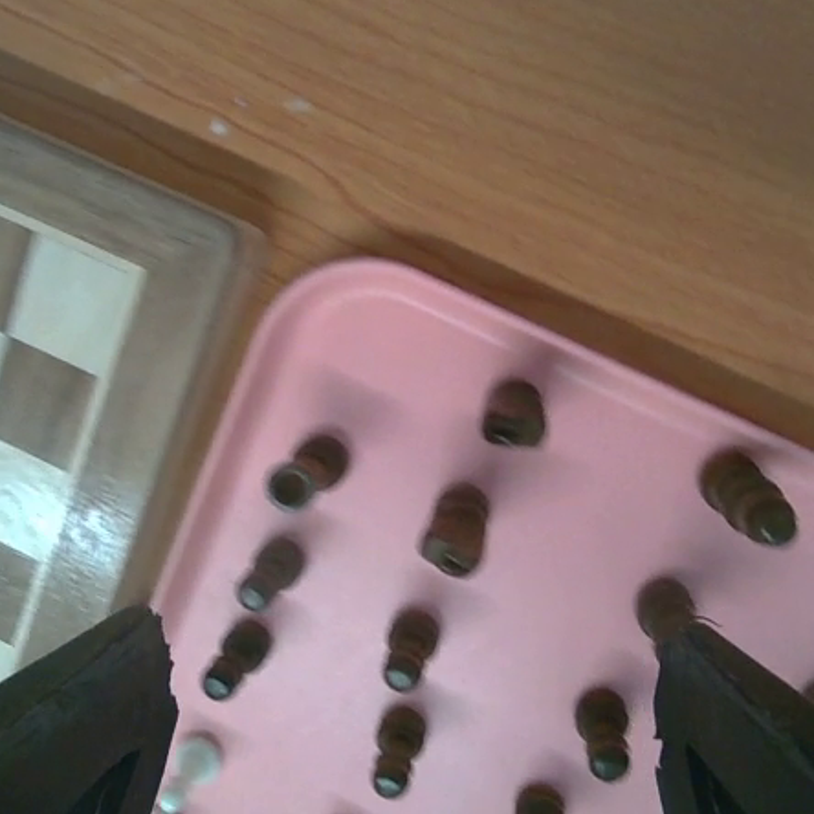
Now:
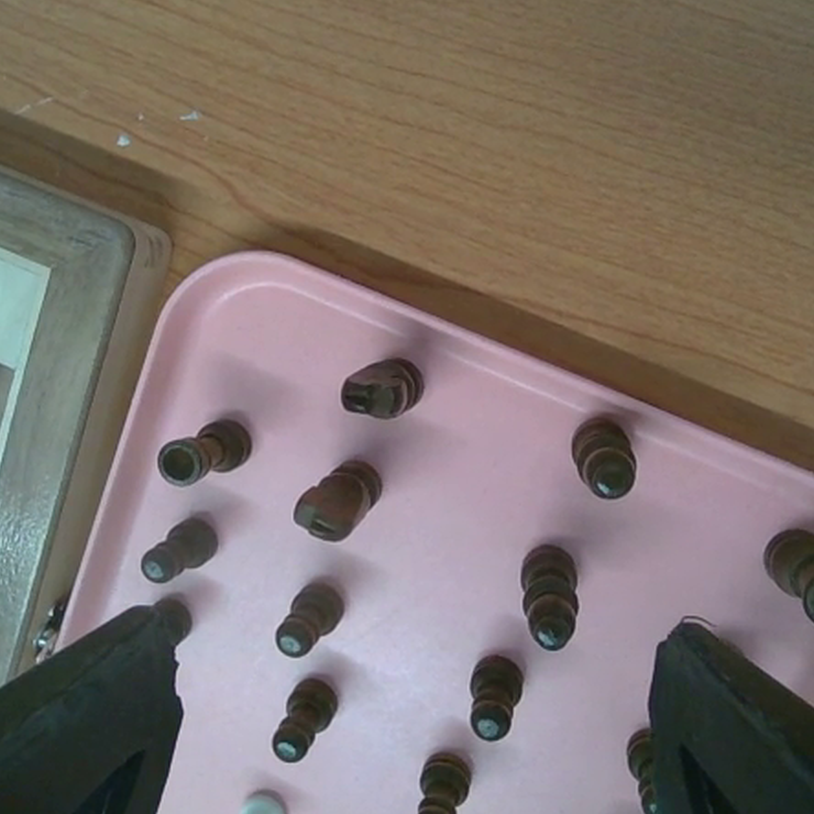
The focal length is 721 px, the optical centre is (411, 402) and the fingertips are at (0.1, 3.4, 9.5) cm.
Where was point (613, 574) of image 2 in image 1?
[731, 610]
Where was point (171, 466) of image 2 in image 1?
[280, 490]
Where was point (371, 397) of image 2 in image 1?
[520, 430]
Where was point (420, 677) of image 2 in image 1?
[518, 707]
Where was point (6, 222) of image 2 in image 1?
[95, 215]
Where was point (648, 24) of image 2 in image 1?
[813, 38]
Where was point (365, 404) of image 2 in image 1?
[511, 436]
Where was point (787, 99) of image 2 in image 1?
out of view
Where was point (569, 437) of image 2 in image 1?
[693, 467]
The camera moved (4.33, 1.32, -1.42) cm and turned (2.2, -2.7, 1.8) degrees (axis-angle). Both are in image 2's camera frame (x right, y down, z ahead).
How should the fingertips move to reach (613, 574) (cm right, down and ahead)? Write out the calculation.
Same point in image 1: (731, 610)
Lens distortion: small
Corrected for the turn = (731, 610) rotated by (-2.2, 2.7, -1.8) degrees = (784, 634)
Disparity in x = 784 − 613 = 171 px
Pixels from centre = 784 − 411 = 373 px
Depth = (focal length × move right − pixels from centre × move ahead) / disparity = (721 × 4.33 − 373 × (-1.42)) / 171 = (3121.93 − (-529.66)) / 171 = 3651.59 / 171 = 21.4 cm
Right of the camera = (x − centre x) × depth / focal length = (613 − 411) × 21.4 / 721 = 6.0 cm
Down from the camera = (y − centre y) × depth / focal length = (574 − 402) × 21.4 / 721 = 5.1 cm
From the fingertips = (right, down, depth) − fingertips = (6.0, 5.1, 21.4) − (0.1, 3.4, 9.5) = (5.9, 1.7, 11.9) cm
Would closing now pinch that exact spot? no
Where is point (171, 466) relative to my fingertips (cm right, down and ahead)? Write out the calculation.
Same point in image 1: (280, 490)
Lens distortion: small
Corrected for the turn = (280, 490) rotated by (-2.2, 2.7, -1.8) degrees = (317, 521)
Disparity in x = 317 − 171 = 146 px
Pixels from centre = 317 − 411 = -94 px
Depth = (focal length × move right − pixels from centre × move ahead) / disparity = (721 × 4.33 − (-94) × (-1.42)) / 146 = (3121.93 − 133.48) / 146 = 2988.45 / 146 = 20.5 cm
Right of the camera = (x − centre x) × depth / focal length = (171 − 411) × 20.5 / 721 = -6.8 cm
Down from the camera = (y − centre y) × depth / focal length = (466 − 402) × 20.5 / 721 = 1.8 cm
From the fingertips = (right, down, depth) − fingertips = (-6.8, 1.8, 20.5) − (0.1, 3.4, 9.5) = (-6.9, -1.6, 11.0) cm
Would closing now pinch that exact spot? no
